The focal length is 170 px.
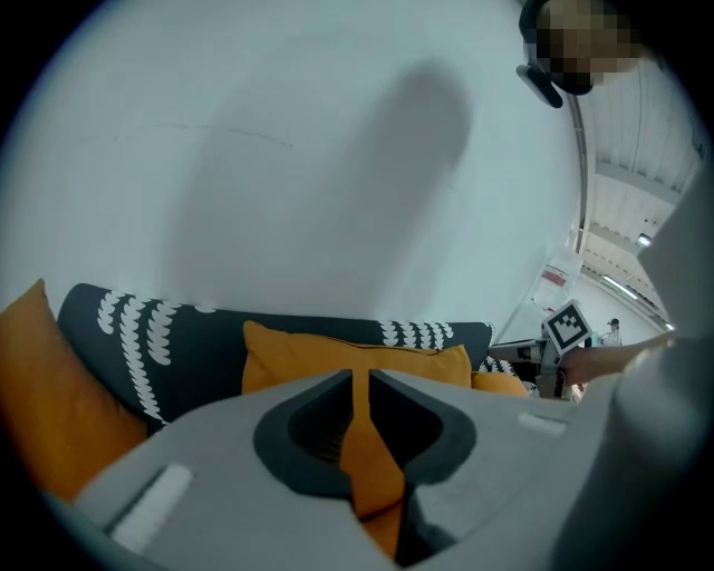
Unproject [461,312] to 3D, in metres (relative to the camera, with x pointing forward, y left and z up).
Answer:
(0.612, -0.418, -0.106)

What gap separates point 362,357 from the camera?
0.905 ft

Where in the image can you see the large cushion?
(302, 351)

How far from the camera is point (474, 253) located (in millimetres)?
493

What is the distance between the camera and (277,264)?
27.9 centimetres

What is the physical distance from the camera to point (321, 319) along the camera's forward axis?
35.0 centimetres

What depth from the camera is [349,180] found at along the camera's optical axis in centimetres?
26.7

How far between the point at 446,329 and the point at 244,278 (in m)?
0.604

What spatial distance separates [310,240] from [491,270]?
0.705 metres

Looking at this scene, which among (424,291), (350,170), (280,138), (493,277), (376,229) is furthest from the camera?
(493,277)

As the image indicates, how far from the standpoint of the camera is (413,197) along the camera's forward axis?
328mm

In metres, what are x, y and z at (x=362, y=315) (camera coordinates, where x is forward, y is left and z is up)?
(0.401, -0.010, -0.069)

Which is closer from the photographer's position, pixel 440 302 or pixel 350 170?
pixel 350 170

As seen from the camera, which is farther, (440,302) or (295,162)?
(440,302)

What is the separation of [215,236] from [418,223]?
0.402 metres

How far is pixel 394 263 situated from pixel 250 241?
0.967 ft

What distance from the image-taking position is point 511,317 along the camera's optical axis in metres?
0.988

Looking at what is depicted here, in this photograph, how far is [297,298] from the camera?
0.320 metres
